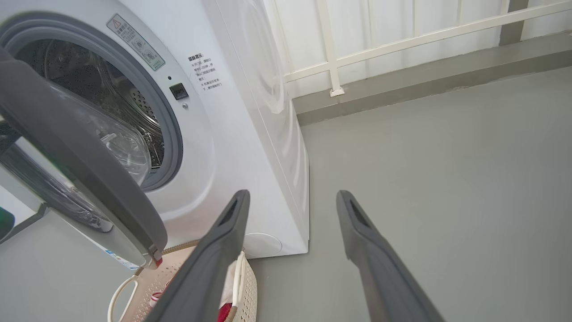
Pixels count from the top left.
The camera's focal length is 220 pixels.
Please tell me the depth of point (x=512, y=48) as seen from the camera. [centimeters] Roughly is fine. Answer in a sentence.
Point (x=512, y=48) sits 98 centimeters from the camera.

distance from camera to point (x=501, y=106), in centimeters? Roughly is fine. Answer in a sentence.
Point (x=501, y=106) sits 78 centimeters from the camera.

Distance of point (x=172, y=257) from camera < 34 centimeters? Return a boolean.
False

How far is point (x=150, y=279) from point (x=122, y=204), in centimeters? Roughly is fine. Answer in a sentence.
Taking depth into account, point (x=150, y=279) and point (x=122, y=204) are 45 centimeters apart.

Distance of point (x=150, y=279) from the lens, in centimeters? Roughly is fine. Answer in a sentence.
The range from the camera to point (x=150, y=279) is 54 centimeters.

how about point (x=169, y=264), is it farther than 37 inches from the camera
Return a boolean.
False

